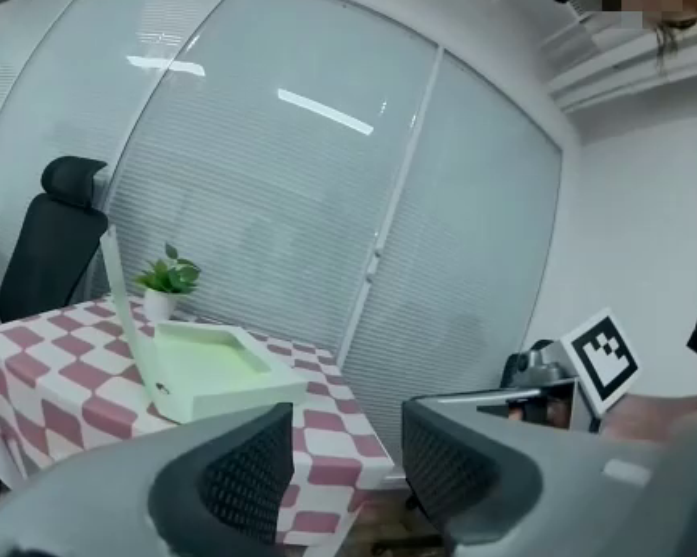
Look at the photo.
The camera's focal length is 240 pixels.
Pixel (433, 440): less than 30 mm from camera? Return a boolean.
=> false
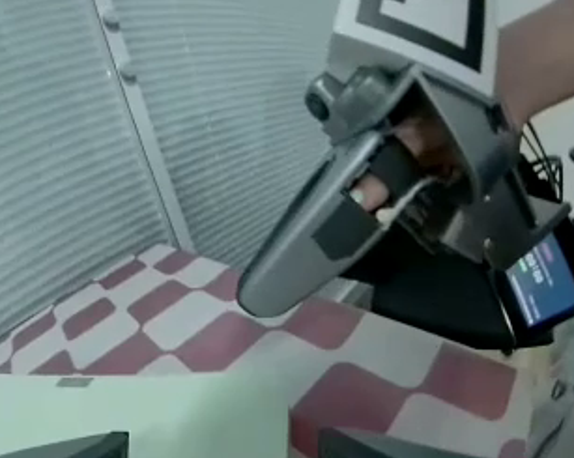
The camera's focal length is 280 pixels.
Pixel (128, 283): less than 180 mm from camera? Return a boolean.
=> false
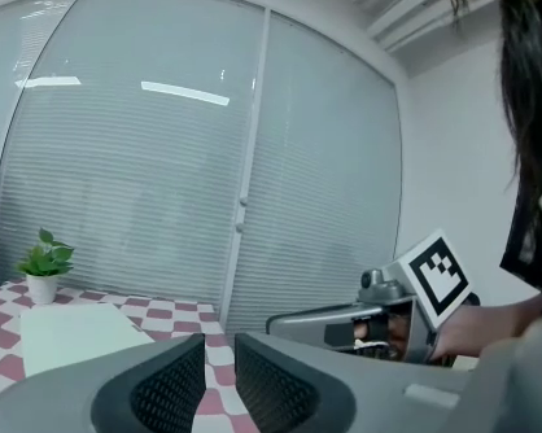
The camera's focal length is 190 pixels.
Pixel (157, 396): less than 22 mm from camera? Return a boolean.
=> false
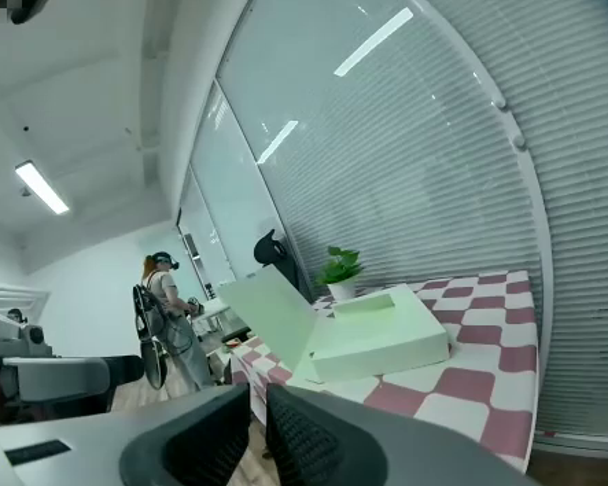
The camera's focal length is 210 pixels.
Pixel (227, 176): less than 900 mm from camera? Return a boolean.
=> false
